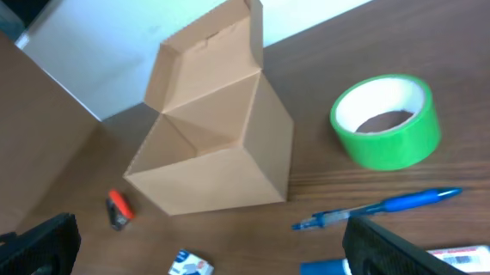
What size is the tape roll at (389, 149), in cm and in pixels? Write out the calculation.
Real size ≈ 9.8 cm
Opposite edges: (373, 77), (395, 168)
Size in pixels = sqrt((395 - 373)^2 + (168 - 77)^2) = 94 px
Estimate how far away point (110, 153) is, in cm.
78.2
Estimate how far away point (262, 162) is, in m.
0.30
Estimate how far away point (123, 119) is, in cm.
93.5
